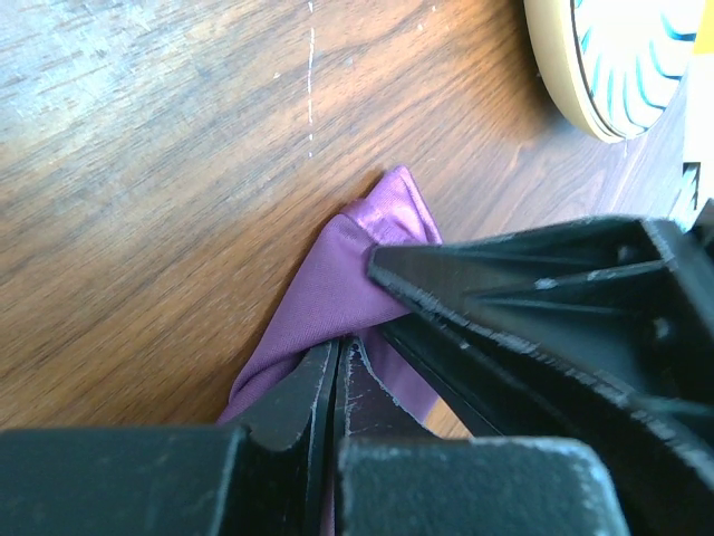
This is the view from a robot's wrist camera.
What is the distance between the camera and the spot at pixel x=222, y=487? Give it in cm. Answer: ~3.5 centimetres
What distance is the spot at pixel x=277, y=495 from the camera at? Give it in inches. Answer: ~2.0 inches
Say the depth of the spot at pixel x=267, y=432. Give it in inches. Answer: ~2.8 inches
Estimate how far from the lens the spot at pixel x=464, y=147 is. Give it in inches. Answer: ~7.8 inches
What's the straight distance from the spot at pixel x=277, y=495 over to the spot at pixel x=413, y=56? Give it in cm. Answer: ~15.9 centimetres
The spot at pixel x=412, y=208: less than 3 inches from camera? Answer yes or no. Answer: No
